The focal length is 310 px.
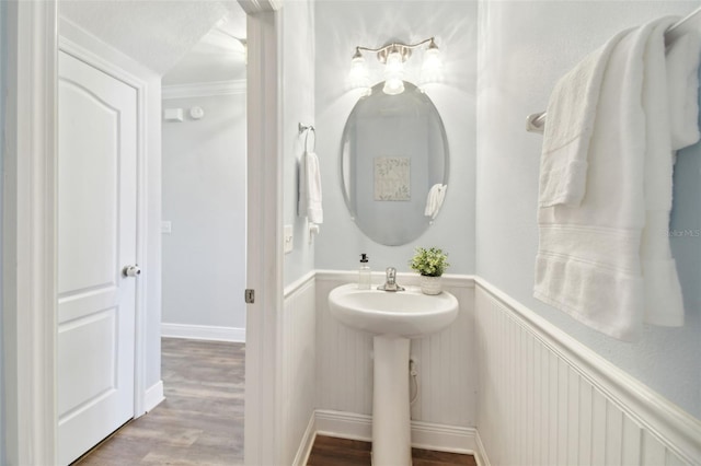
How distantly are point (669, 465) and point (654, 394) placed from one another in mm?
103

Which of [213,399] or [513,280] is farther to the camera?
[213,399]

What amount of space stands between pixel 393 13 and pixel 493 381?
77.6 inches

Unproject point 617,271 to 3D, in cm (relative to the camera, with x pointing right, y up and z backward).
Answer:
(39, -6, -45)

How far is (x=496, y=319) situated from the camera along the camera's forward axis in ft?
4.34

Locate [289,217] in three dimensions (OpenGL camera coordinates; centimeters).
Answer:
(-27, 7, -137)

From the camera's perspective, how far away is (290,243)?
1.36 m

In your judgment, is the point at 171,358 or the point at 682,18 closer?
the point at 682,18

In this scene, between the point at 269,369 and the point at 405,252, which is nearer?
the point at 269,369

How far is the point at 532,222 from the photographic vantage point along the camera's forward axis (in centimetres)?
98

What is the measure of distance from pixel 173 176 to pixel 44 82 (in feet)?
10.0

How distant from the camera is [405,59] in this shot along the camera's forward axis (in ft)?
5.64

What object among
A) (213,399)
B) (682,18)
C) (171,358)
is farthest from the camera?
(171,358)

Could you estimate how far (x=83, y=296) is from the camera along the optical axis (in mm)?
1545

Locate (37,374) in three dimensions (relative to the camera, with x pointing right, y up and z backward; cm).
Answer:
(-41, -19, -41)

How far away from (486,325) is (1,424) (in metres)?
1.54

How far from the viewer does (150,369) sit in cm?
199

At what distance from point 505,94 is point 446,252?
83cm

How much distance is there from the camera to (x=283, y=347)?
1210 millimetres

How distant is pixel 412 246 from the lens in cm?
176

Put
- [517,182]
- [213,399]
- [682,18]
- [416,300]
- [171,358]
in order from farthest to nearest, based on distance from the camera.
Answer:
[171,358]
[213,399]
[416,300]
[517,182]
[682,18]

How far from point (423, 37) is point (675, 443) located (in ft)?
6.19

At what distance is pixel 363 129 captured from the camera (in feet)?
5.88
